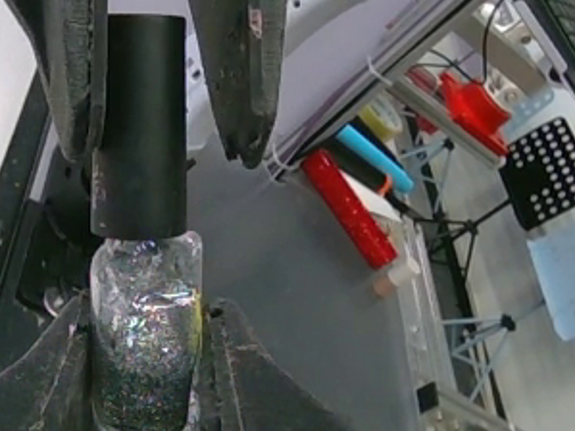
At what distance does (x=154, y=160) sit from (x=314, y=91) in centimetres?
81.5

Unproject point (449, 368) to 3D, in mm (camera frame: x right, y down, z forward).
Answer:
(203, 195, 992)

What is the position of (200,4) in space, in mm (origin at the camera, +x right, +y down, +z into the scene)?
(-16, -39, 139)

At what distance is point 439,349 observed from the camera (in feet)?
3.277

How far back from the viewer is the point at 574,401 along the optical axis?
2.577 m

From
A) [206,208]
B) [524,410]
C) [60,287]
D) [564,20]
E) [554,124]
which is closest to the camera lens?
[60,287]

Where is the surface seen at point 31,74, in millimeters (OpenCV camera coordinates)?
(-262, -145, 746)

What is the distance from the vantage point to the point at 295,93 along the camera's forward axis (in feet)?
3.001

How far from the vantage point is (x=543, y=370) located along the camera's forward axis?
2.707 metres

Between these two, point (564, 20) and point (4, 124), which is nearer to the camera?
point (4, 124)

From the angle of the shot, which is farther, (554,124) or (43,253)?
(554,124)

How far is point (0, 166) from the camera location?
2.113 feet

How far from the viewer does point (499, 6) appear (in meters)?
0.870

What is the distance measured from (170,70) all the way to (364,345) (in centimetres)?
79.9

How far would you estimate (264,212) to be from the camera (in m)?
0.899

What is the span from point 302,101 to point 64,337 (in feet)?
2.719

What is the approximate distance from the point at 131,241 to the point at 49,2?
41 millimetres

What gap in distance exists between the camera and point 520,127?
311.4cm

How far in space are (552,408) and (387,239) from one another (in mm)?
1878

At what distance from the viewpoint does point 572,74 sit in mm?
712

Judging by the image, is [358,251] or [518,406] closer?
[358,251]

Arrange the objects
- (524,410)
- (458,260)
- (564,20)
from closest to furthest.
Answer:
(564,20)
(524,410)
(458,260)

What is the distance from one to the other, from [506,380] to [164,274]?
2.861 m
